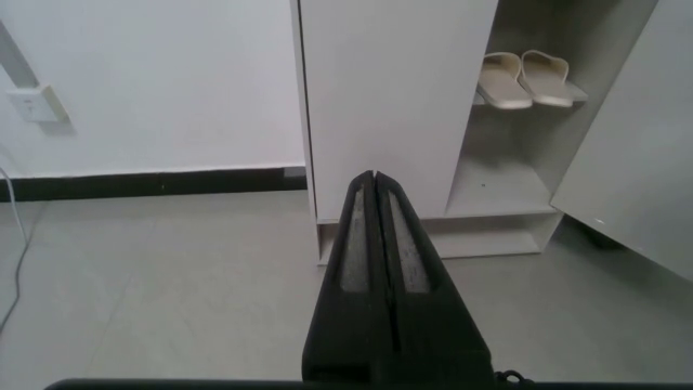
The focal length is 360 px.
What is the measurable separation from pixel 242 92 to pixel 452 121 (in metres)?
0.411

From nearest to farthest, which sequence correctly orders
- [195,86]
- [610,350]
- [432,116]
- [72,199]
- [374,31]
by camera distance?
[374,31], [432,116], [610,350], [195,86], [72,199]

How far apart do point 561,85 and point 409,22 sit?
0.969ft

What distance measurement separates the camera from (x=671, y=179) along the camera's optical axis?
1.517 ft

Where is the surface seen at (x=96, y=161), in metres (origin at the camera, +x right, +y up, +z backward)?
(-0.533, 0.081, -0.763)

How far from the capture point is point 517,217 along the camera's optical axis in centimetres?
73.0

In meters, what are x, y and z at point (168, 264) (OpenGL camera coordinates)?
(-0.342, -0.126, -0.689)

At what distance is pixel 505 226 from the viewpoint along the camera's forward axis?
0.721 metres

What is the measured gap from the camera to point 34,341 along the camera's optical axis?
0.583 meters

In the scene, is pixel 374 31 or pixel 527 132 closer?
pixel 374 31

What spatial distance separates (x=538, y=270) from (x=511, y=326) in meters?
0.144

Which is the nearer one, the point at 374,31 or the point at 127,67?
the point at 374,31

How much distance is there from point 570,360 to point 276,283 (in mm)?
498

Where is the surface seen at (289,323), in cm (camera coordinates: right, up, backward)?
(-9.3, -20.8, -59.9)

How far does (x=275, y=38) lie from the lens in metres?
0.619

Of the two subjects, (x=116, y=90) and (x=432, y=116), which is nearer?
(x=432, y=116)

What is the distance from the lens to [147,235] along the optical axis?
741mm

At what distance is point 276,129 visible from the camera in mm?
739

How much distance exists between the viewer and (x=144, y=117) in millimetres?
703

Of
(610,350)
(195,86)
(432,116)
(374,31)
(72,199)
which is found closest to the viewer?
(374,31)

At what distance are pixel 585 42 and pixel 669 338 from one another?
49.9cm

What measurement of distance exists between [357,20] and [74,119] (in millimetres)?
633

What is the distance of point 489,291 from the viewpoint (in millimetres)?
643
